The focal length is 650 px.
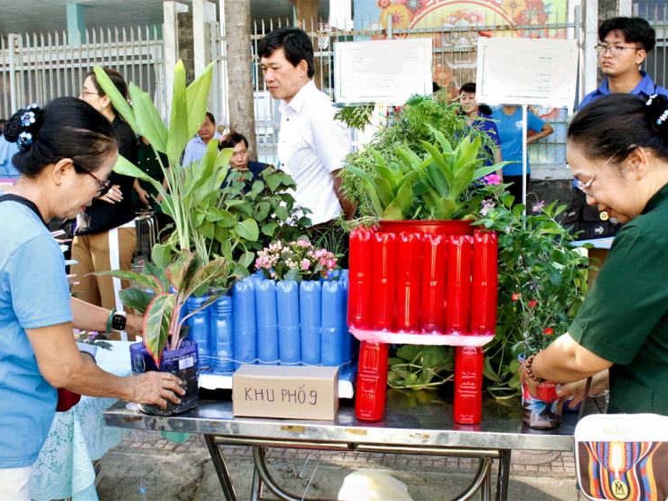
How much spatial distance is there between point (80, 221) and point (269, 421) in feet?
8.14

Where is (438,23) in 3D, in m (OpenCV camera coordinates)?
(1.33, -2.87, 8.19)

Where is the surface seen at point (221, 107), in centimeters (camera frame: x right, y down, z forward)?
(-152, -192, 878)

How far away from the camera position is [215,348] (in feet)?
6.94

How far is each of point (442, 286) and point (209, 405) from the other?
0.81 metres

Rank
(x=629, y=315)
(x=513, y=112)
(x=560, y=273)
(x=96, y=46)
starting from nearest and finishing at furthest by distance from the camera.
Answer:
1. (x=629, y=315)
2. (x=560, y=273)
3. (x=513, y=112)
4. (x=96, y=46)

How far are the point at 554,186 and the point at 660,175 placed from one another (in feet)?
20.1

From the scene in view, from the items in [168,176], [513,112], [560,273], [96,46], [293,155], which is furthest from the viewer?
[96,46]

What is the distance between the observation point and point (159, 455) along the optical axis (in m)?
3.35

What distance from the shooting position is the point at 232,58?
5.07m

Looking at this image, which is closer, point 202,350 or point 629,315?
point 629,315

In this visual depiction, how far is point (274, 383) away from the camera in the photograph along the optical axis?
1874 mm

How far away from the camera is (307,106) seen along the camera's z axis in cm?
292

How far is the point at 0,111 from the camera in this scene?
10068 mm

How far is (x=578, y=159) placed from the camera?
1.53 metres

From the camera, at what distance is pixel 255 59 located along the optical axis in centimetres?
784

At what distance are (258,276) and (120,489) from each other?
160 centimetres

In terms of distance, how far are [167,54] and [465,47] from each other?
3816 millimetres

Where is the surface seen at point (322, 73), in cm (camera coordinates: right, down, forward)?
(-13, -215, 791)

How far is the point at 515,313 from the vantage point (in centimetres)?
194

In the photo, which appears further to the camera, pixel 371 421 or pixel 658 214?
pixel 371 421

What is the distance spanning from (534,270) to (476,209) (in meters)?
0.25

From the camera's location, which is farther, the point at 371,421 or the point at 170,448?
the point at 170,448
